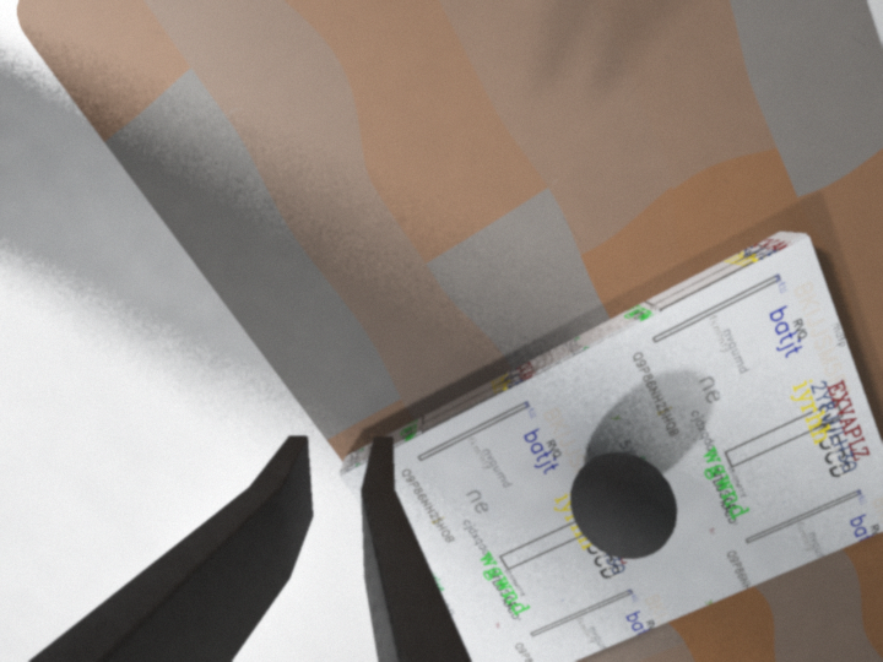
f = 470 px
The side offset from the fingertips to the ball @ (623, 505) works out to 9.0 cm right.
The side offset from the fingertips to the point at (183, 195) works out to 8.0 cm left.
The side offset from the fingertips to the book @ (675, 399) works out to 12.3 cm right.
The side offset from the fingertips to the point at (860, 555) works out to 23.5 cm right.
In the camera picture, the jaws need to travel toward the ball @ (623, 505) by going down.
